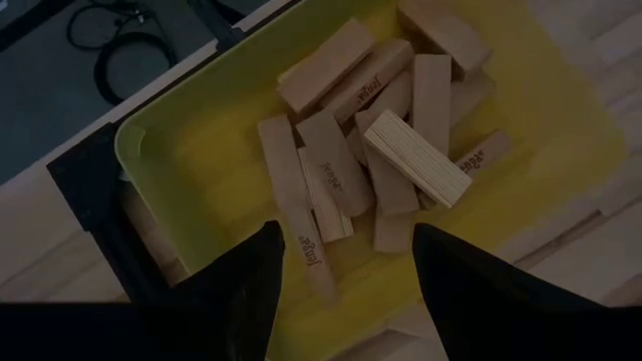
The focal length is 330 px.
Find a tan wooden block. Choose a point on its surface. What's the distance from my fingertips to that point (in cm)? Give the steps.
Where the fingertips would meet: at (353, 240), depth ≈ 11.0 cm
Tan wooden block: at (319, 130), depth ≈ 22.7 cm
Forward = object depth - fingertip depth = 22.7 - 11.0 = 11.7 cm
Right of the fingertips ≈ -1.3 cm
Down from the fingertips ≈ -5.6 cm
Straight-line distance = √(forward² + right² + down²) = √(11.7² + (-1.3)² + (-5.6)²) = 13.0 cm
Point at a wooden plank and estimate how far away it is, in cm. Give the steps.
Location: (431, 65)
Edges: (413, 103), (450, 105)
Apparent span = √((450 - 413)² + (105 - 103)²) = 37 px
True span ≈ 2.5 cm
Distance from the camera = focal length × true span / apparent span = 330 × 2.5 / 37 = 22.3 cm
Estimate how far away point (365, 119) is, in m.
0.221
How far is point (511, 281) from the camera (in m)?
0.067
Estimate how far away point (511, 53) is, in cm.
22.0
